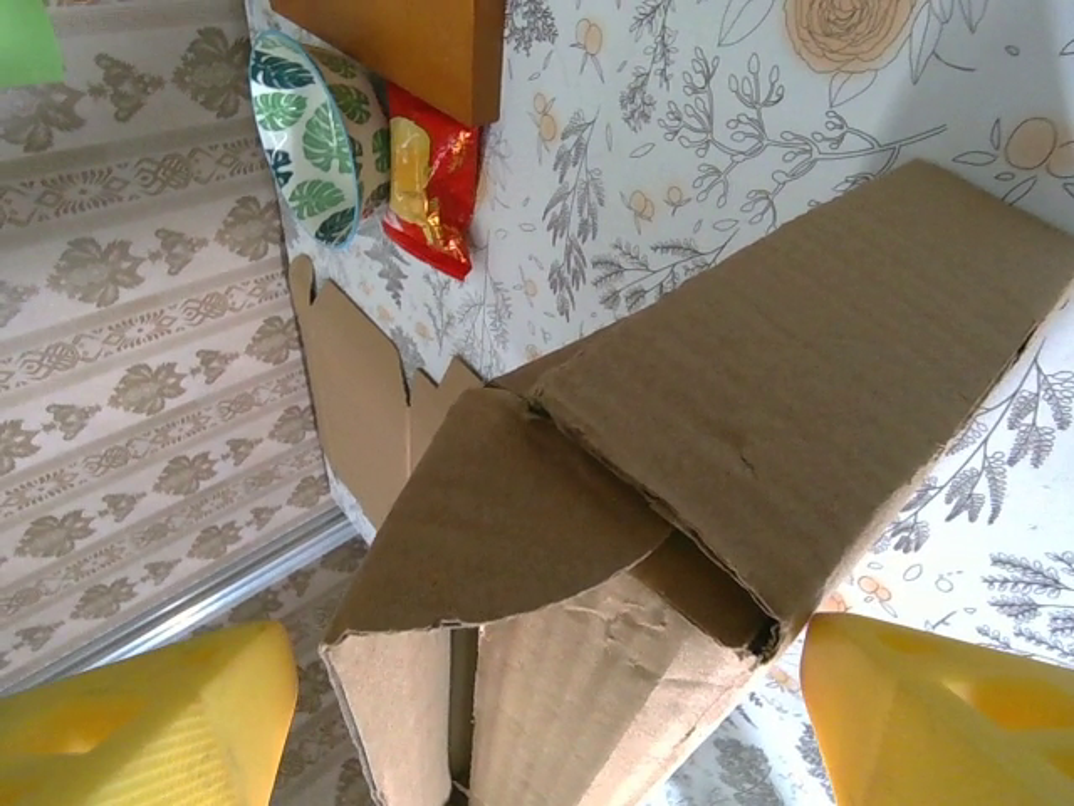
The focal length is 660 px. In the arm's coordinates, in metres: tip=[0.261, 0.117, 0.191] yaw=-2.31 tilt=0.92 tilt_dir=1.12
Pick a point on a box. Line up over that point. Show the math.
Box: pixel (625, 519)
Where the gripper would land: (1040, 272)
Gap right in the image ≈ -0.003 m
Gap up in the image ≈ 0.014 m (measured parallel to the ground, though from here the point appears below the landing spot)
Image right, in the arm's axes = (cos(yaw), sin(yaw)) = (cos(-2.31), sin(-2.31)) = (-0.674, -0.739)
Image up, in the arm's axes = (-sin(yaw), cos(yaw)) = (0.739, -0.674)
Move = gap right × image right + gap up × image up = -0.003 × (-0.674, -0.739) + 0.014 × (0.739, -0.674) = (0.012, -0.007) m
Goal = tip + move = (0.261, 0.117) + (0.012, -0.007) = (0.273, 0.110) m
Length of the move = √(0.012² + (-0.007)²) = 0.014 m
Lined up before the move (within 0.02 m)? 0.014 < 0.02, so yes
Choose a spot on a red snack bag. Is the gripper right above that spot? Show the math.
Red snack bag: pixel (433, 150)
Where the gripper would land: (1040, 272)
Gap right in the image ≈ -0.267 m
Gap up in the image ≈ -0.022 m (measured parallel to the ground, though from here the point appears above the landing spot)
Image right, in the arm's axes = (cos(yaw), sin(yaw)) = (cos(-2.31), sin(-2.31)) = (-0.674, -0.739)
Image up, in the arm's axes = (-sin(yaw), cos(yaw)) = (0.739, -0.674)
Move = gap right × image right + gap up × image up = -0.267 × (-0.674, -0.739) + (-0.022) × (0.739, -0.674) = (0.164, 0.212) m
Goal = tip + move = (0.261, 0.117) + (0.164, 0.212) = (0.425, 0.329) m
Length of the move = √(0.164² + 0.212²) = 0.268 m
Lined up (within 0.02 m)? 0.268 ≥ 0.02, so no
